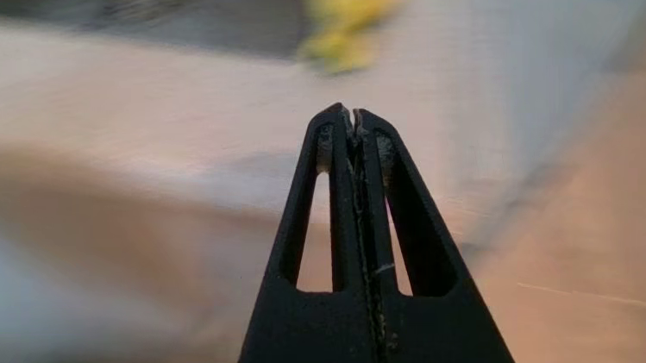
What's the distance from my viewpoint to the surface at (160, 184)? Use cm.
33.3 cm

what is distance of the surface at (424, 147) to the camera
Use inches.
13.6 in

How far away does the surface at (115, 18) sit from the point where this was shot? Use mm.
670 mm

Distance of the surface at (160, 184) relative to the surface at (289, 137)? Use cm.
8.3 cm

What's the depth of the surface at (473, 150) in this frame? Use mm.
318 mm

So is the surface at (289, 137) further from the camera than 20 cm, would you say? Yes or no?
Yes

